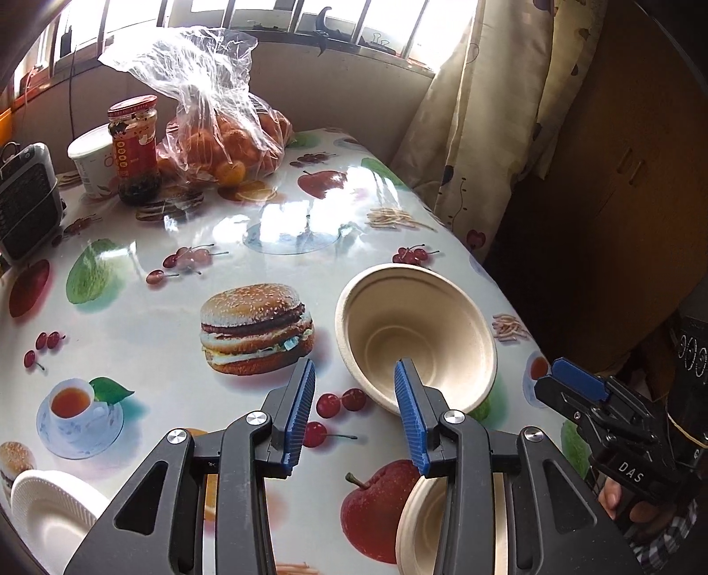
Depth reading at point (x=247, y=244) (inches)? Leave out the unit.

10.3

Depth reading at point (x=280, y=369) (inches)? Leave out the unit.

7.7

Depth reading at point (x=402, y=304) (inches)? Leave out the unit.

9.2

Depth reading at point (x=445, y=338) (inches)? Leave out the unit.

9.0

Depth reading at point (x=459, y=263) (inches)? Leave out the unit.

12.8

